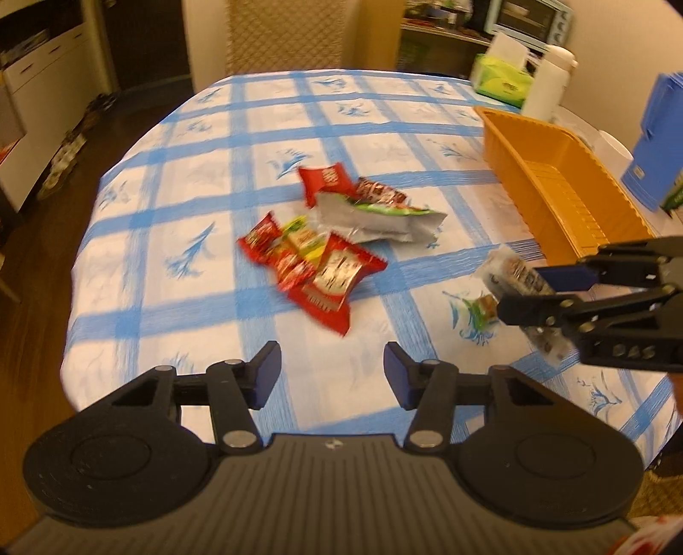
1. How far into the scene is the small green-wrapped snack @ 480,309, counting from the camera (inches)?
About 9.4 inches.
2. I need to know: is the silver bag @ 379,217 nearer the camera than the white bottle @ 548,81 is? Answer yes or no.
yes
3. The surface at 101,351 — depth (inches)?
Close to 8.1 inches.
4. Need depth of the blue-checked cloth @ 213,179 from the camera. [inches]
It's 13.0 inches away.
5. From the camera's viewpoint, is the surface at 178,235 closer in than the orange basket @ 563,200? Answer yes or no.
yes
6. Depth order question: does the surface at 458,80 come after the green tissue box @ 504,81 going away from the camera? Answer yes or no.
yes
